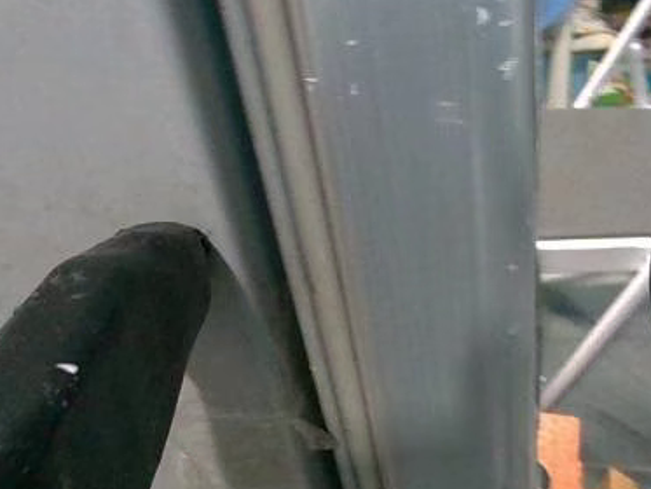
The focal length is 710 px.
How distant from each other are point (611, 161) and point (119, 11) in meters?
0.875

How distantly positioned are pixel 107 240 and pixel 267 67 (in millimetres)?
33

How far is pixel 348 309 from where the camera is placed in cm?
10.5

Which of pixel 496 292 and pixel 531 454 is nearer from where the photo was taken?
pixel 496 292

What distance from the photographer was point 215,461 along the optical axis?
0.131 metres

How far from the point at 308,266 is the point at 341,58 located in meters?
0.029

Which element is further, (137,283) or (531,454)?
(531,454)

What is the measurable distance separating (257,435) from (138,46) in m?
0.069

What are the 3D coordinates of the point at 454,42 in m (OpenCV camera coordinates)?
(0.016, -0.026, 0.089)

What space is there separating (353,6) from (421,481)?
3.32 inches

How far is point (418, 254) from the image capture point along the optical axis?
0.355ft

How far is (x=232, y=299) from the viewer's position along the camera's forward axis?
4.23 inches

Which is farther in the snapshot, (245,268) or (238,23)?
(245,268)

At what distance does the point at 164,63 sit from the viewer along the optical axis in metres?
0.089

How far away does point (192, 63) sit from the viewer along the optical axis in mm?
89

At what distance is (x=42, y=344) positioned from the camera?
0.071 m

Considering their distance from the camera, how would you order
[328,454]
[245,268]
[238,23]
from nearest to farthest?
[238,23] < [245,268] < [328,454]

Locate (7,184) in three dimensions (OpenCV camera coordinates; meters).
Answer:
(-0.044, -0.008, 0.102)

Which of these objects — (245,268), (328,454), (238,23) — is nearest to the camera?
(238,23)

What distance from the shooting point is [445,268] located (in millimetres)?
112

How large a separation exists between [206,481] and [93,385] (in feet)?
0.231

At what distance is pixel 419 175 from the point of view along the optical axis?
0.333ft

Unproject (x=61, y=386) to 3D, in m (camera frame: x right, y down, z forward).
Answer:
(-0.024, 0.013, 0.067)
